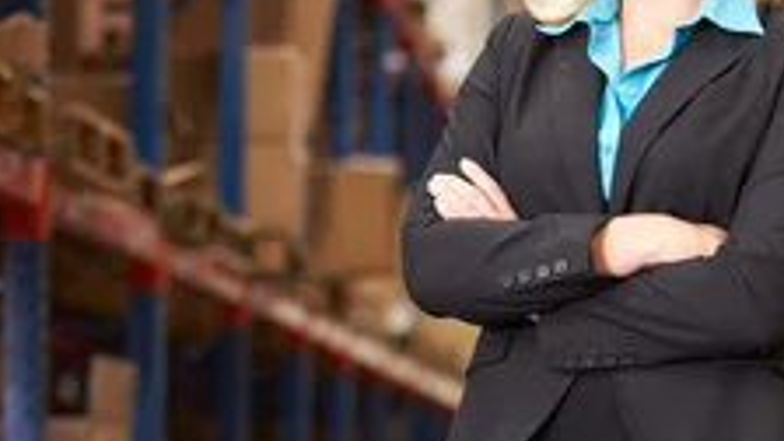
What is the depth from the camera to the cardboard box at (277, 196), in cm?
890.6
